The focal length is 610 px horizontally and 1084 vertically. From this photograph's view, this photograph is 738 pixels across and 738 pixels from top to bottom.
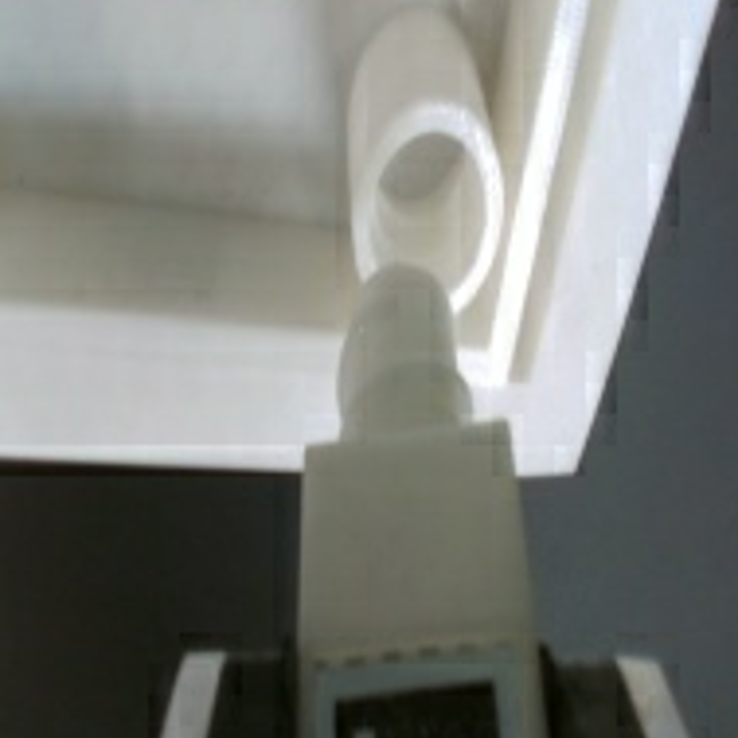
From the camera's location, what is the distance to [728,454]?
21.1cm

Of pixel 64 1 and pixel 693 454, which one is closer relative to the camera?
pixel 64 1

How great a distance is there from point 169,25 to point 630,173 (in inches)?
4.04

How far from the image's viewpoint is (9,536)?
0.197m

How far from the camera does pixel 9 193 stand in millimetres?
147

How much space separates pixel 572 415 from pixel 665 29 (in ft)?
0.197

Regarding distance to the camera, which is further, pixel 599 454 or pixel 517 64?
pixel 599 454

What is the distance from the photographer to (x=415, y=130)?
0.404ft

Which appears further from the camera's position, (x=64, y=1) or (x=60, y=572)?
(x=60, y=572)

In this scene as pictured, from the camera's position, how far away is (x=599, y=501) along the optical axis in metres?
0.214

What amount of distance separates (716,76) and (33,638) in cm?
23.4

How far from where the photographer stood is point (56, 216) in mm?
145

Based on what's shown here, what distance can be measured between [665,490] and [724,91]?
0.282 feet

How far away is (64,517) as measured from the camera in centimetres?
19.6

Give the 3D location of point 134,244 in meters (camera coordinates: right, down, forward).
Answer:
(-0.055, -0.016, 0.145)

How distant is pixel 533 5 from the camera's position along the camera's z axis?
0.129 metres

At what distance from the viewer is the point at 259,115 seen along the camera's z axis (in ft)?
0.479

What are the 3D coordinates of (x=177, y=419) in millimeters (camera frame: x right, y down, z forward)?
(-45, 7, 146)

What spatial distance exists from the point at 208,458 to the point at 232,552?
6.1cm

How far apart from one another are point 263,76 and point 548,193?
66mm

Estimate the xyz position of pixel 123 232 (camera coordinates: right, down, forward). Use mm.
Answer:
(-58, -18, 146)
